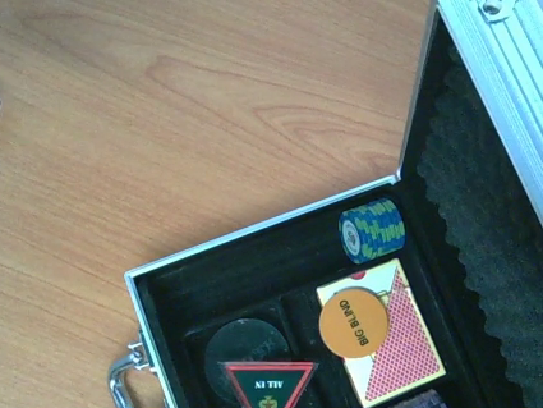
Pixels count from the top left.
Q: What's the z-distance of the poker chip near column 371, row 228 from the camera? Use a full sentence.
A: The depth of the poker chip near column 371, row 228 is 353 mm.
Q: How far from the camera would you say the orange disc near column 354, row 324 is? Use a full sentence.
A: The orange disc near column 354, row 324 sits 353 mm from the camera.
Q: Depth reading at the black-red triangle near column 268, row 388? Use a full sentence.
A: In camera coordinates, the black-red triangle near column 268, row 388 has a depth of 349 mm.
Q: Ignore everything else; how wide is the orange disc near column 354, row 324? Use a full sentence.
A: From the image, the width of the orange disc near column 354, row 324 is estimated at 48 mm.
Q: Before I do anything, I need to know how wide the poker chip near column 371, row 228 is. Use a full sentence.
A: The estimated width of the poker chip near column 371, row 228 is 48 mm.
